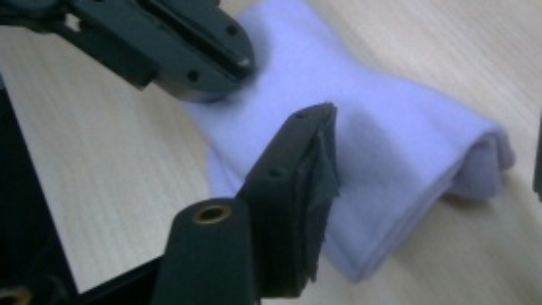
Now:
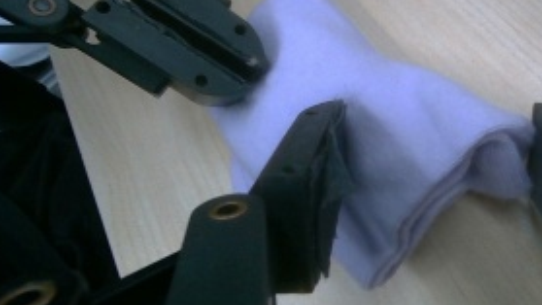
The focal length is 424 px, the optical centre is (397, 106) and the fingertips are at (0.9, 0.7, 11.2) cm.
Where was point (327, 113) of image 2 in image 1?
[316, 117]
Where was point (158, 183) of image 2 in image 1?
[120, 179]
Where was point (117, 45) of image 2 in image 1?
[107, 35]
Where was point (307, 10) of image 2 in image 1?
[296, 18]
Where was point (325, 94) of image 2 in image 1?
[317, 97]
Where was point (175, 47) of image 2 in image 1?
[169, 41]
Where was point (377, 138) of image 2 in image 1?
[364, 143]
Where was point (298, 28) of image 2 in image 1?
[288, 33]
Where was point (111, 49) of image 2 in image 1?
[98, 39]
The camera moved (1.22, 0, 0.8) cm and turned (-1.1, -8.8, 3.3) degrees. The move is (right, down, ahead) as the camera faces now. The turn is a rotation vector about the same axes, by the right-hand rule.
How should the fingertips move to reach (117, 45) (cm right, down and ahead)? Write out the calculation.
Match in image 1: (107, 35)
Lens distortion: small
Without the rotation = (107, 35) rotated by (1.1, 8.8, -3.3) degrees = (190, 47)
Parallax in x = 190 − 117 = 73 px
Pixels from centre = 190 − 397 = -207 px
Depth = (focal length × move right − pixels from centre × move ahead) / parallax = (424 × 1.22 − (-207) × 0.8) / 73 = (517.28 − (-165.6)) / 73 = 682.88 / 73 = 9.4 cm
Right of the camera = (x − centre x) × depth / focal length = (117 − 397) × 9.4 / 424 = -6.2 cm
Down from the camera = (y − centre y) × depth / focal length = (45 − 106) × 9.4 / 424 = -1.4 cm
From the fingertips = (right, down, depth) − fingertips = (-6.2, -1.4, 9.4) − (0.9, 0.7, 11.2) = (-7.1, -2.1, -1.8) cm
Between the fingers? no
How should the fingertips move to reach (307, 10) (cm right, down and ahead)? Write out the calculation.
Match in image 1: (296, 18)
Lens distortion: small
Without the rotation = (296, 18) rotated by (1.1, 8.8, -3.3) degrees = (358, 16)
Parallax in x = 358 − 307 = 51 px
Pixels from centre = 358 − 397 = -39 px
Depth = (focal length × move right − pixels from centre × move ahead) / parallax = (424 × 1.22 − (-39) × 0.8) / 51 = (517.28 − (-31.2)) / 51 = 548.48 / 51 = 10.8 cm
Right of the camera = (x − centre x) × depth / focal length = (307 − 397) × 10.8 / 424 = -2.3 cm
Down from the camera = (y − centre y) × depth / focal length = (10 − 106) × 10.8 / 424 = -2.4 cm
From the fingertips = (right, down, depth) − fingertips = (-2.3, -2.4, 10.8) − (0.9, 0.7, 11.2) = (-3.2, -3.1, -0.4) cm
Between the fingers? no
